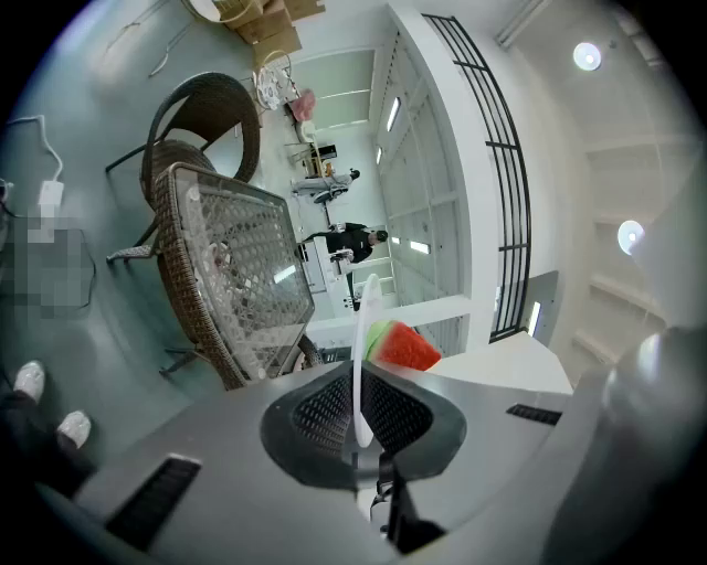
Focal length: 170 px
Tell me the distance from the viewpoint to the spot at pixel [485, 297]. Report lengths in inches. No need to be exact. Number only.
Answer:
76
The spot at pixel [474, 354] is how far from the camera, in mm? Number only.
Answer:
2153
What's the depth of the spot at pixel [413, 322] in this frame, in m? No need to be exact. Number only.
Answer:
2.06
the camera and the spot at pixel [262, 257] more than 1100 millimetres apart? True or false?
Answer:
False.
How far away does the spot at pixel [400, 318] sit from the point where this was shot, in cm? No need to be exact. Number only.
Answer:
204
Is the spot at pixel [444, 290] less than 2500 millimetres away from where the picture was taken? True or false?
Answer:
False.
